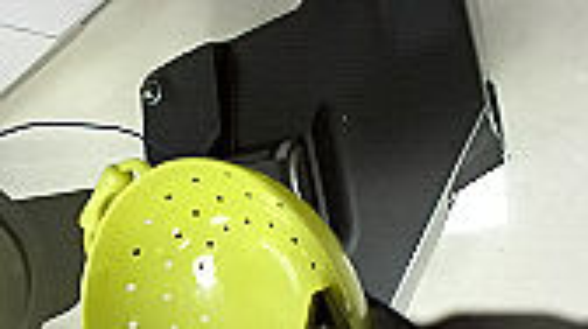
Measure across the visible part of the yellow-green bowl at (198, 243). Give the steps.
True span ≈ 11.8 cm
Edge pixels: (85, 243), (337, 243)
Span in the image = 337 − 85 = 252 px
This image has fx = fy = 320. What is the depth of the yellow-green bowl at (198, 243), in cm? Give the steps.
Depth = focal length × true span ÷ span in the image = 320 × 11.8 ÷ 252 = 15.0 cm
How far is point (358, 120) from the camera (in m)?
0.45
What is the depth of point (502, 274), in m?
0.65
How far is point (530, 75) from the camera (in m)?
0.60
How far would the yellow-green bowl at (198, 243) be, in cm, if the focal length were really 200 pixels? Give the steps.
Depth = focal length × true span ÷ span in the image = 200 × 11.8 ÷ 252 = 9.4 cm
